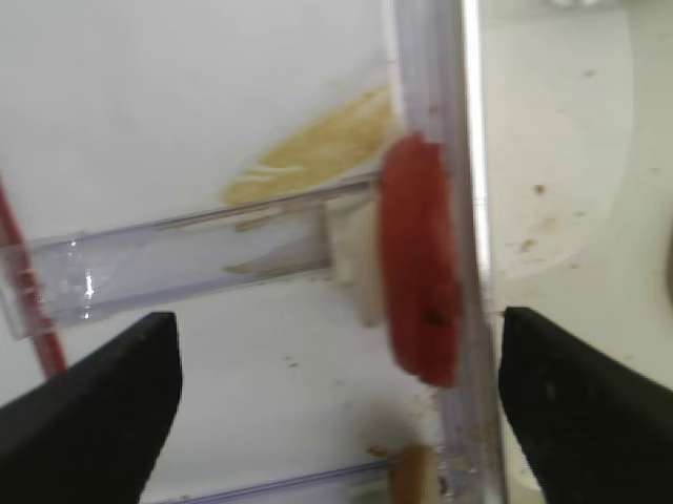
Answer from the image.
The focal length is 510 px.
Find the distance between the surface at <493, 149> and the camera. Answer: Depth: 20.2cm.
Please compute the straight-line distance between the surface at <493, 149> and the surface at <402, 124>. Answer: Just about 3.7cm.
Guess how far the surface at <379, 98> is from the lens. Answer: It's 19.6cm away.
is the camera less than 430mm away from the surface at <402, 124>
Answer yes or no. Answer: yes
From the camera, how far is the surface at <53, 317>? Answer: I'd estimate 22.0cm.
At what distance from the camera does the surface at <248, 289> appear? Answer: 21.8cm or so.
